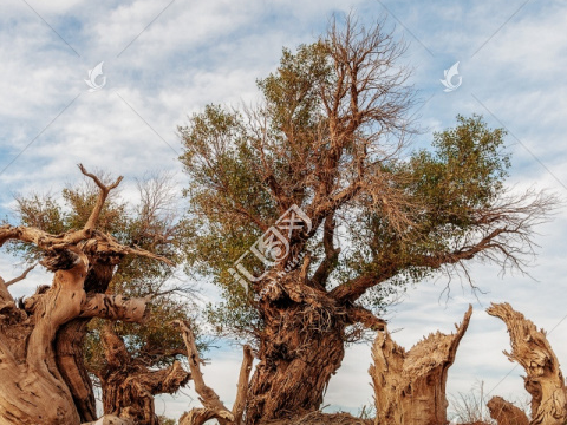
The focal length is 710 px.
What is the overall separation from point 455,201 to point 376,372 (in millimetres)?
6007

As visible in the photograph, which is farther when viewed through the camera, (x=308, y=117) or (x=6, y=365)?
(x=308, y=117)

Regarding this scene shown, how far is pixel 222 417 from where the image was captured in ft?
35.4

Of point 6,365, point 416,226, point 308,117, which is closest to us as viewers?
point 6,365

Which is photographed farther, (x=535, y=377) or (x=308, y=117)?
(x=308, y=117)

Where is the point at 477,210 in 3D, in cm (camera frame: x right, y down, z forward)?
(475, -4, 1751)

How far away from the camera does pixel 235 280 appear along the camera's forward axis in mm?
18027

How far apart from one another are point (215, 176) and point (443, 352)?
8.26 metres

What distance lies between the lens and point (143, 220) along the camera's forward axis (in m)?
18.8

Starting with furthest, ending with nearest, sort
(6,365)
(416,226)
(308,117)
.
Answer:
(308,117)
(416,226)
(6,365)

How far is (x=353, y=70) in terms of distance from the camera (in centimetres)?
1757

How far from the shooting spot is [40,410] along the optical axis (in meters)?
11.3

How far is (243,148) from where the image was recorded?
59.4ft

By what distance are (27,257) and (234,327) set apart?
21.2 feet

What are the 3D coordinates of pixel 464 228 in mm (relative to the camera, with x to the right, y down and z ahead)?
(4489, 402, 17716)

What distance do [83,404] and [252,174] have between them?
762 cm

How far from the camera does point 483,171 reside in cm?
1775

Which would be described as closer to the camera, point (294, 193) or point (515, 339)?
point (515, 339)

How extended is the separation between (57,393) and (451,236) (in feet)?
33.5

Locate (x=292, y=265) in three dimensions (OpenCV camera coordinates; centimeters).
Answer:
(21, 127, 1719)

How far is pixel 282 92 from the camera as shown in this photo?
19.4m

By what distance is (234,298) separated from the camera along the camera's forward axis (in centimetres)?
1828

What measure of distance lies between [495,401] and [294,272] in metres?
5.55
